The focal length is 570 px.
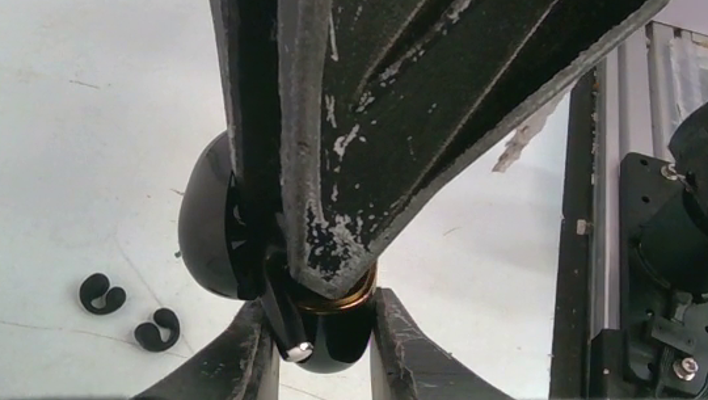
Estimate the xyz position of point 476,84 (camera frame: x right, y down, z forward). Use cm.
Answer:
(2.0, -1.9, 9.4)

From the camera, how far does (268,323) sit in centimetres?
11.5

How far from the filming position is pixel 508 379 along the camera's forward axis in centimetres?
34.4

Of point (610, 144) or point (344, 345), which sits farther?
point (610, 144)

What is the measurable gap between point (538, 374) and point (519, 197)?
14.1 cm

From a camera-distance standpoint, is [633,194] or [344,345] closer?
[344,345]

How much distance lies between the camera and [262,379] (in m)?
0.09

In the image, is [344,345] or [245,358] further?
[344,345]

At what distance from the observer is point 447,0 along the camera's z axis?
8.6 cm

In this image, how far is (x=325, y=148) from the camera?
8.8cm

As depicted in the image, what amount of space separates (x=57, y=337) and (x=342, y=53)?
1.028 ft

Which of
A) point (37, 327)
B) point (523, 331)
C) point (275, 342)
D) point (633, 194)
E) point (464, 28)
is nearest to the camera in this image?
point (464, 28)

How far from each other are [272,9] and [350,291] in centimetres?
5.5

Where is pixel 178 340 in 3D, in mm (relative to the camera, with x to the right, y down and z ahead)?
(-105, 84, 331)

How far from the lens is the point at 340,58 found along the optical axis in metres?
0.08

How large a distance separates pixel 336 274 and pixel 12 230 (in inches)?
13.50

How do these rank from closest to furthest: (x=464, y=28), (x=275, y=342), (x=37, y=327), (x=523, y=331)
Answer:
1. (x=464, y=28)
2. (x=275, y=342)
3. (x=37, y=327)
4. (x=523, y=331)

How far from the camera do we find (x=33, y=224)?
366 mm

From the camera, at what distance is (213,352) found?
0.10 m

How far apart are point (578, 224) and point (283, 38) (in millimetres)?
401

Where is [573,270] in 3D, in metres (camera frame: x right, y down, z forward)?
(0.159, 0.051, 0.409)

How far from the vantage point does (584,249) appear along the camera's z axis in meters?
0.42

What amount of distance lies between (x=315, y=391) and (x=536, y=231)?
0.667ft
